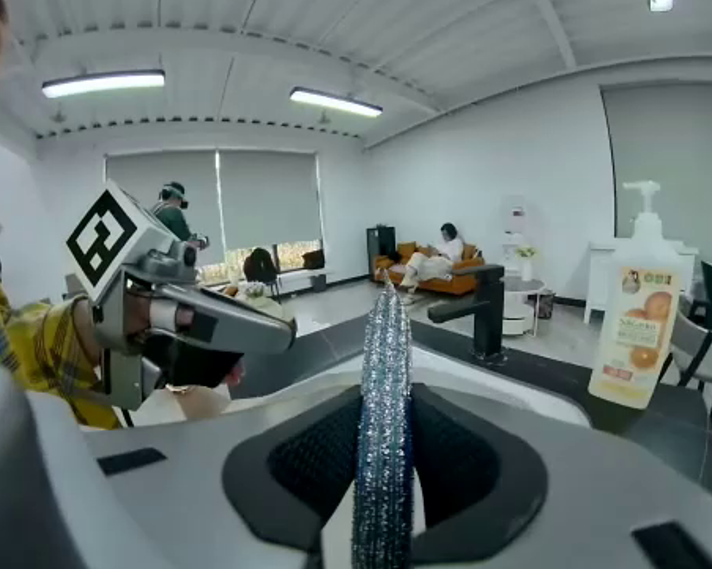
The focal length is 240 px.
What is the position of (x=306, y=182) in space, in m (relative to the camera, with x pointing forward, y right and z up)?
(3.779, -0.860, 1.692)

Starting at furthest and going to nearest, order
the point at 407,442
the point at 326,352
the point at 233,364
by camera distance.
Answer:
the point at 326,352
the point at 233,364
the point at 407,442

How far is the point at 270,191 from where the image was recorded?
3.56 meters

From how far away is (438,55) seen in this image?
168.1 cm

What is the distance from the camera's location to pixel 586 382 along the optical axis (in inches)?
10.21

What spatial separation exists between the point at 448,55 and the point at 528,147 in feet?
4.35

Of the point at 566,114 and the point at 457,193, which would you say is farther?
the point at 457,193

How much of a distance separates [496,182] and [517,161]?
1.130 feet

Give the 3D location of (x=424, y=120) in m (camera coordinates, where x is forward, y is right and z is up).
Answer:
(2.821, 0.914, 2.317)

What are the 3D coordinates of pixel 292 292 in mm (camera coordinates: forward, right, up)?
(3936, -1053, -135)

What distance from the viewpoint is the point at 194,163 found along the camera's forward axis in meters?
2.94

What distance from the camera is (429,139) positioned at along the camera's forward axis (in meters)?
2.97

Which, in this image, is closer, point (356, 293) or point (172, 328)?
point (172, 328)

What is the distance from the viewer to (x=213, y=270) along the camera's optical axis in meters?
3.45

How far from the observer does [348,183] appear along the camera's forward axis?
4024 mm

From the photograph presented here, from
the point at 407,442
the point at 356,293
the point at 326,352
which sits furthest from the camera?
the point at 356,293

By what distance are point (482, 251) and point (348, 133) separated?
2.96 meters

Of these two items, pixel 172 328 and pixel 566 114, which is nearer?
pixel 172 328

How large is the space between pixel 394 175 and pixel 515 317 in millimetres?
2929

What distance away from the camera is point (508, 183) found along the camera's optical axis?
2.27 meters

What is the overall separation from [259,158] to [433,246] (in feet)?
9.82

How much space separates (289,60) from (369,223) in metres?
2.96

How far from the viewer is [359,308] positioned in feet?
10.07
